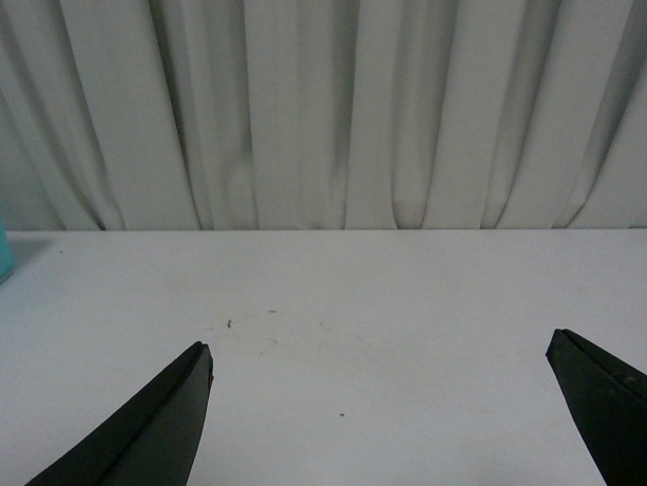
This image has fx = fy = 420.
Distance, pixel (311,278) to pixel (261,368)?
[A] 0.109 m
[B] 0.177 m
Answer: B
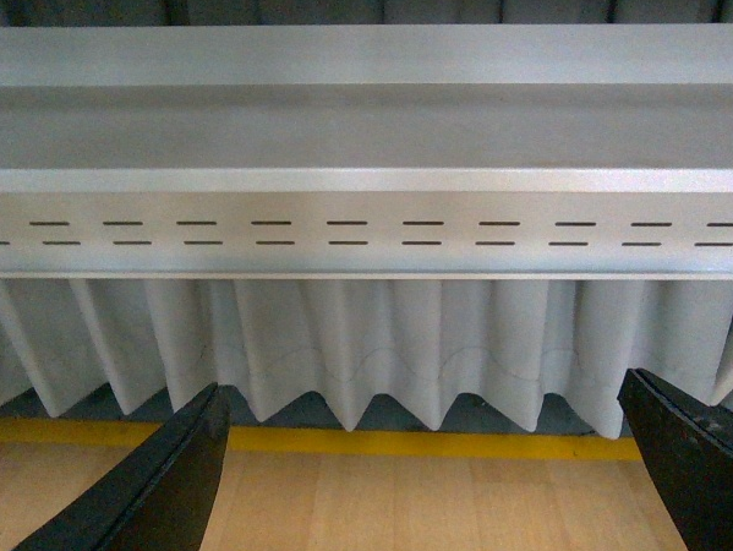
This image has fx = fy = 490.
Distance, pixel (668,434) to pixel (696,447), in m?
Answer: 0.006 m
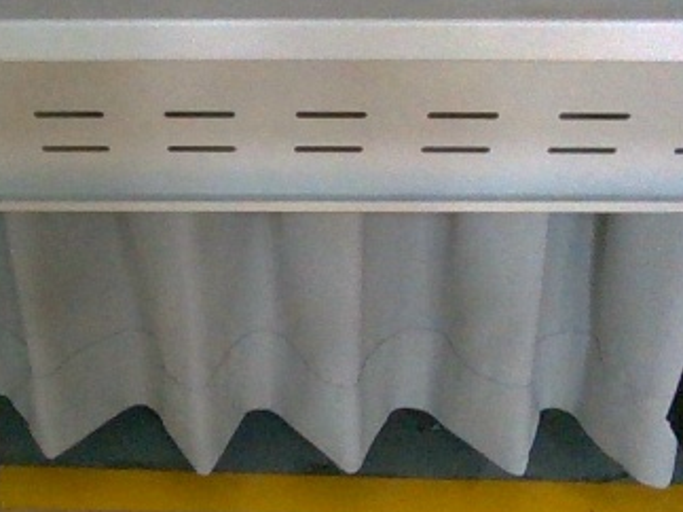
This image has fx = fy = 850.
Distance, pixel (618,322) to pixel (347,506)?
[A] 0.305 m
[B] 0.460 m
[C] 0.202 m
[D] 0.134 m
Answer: A
